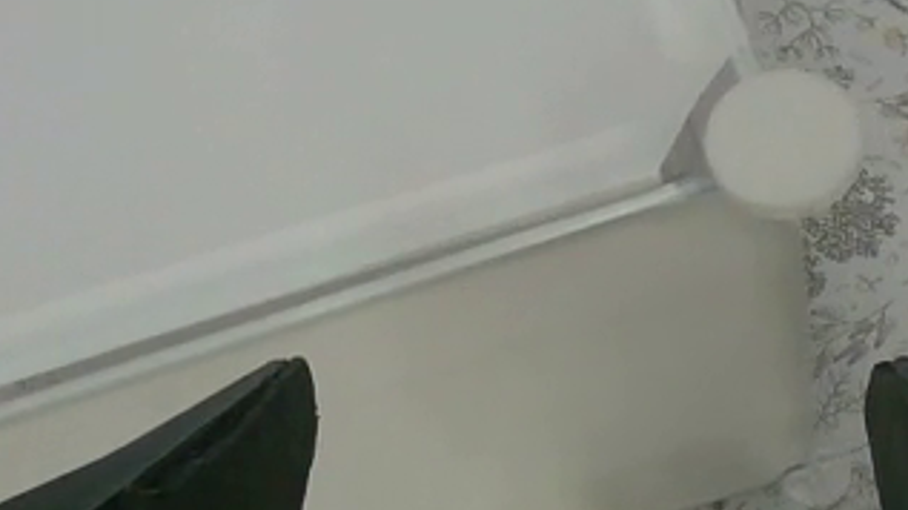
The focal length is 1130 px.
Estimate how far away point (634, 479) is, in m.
0.46
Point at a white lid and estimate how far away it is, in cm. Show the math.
Position in the image: (780, 141)
Opposite edges: (706, 143), (860, 143)
Apparent span = 860 − 706 = 154 px
Physical span ≈ 3.6 cm
Depth = focal length × physical span ÷ apparent span = 1130 × 3.6 ÷ 154 = 26.4 cm
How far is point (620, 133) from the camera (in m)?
0.27
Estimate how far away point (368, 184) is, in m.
0.27
